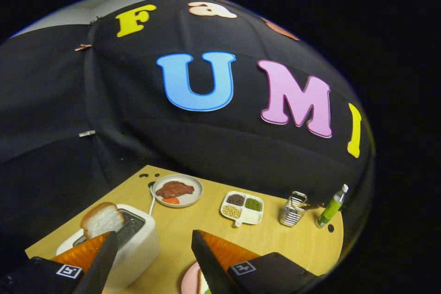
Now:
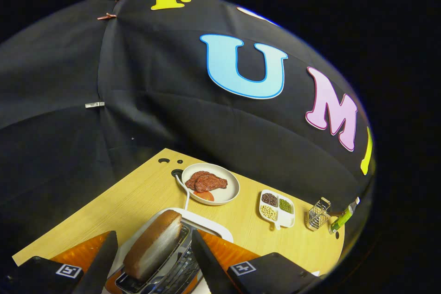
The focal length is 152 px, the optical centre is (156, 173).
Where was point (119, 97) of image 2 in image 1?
[106, 125]
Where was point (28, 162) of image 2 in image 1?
[38, 182]
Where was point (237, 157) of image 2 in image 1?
[207, 166]
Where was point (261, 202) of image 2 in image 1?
[224, 203]
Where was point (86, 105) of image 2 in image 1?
[79, 134]
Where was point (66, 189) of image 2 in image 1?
[70, 204]
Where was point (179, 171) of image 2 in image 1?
[154, 182]
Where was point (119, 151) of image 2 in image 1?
[112, 170]
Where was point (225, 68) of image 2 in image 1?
[179, 87]
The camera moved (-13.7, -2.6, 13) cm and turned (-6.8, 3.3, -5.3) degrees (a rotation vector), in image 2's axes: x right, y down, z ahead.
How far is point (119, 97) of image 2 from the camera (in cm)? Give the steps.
Same point in image 1: (106, 125)
Lens distortion: too large to triangulate
Depth ≈ 66.0 cm
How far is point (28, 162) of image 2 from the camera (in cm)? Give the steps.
Same point in image 1: (38, 182)
Lens distortion: too large to triangulate
Depth ≈ 46.9 cm
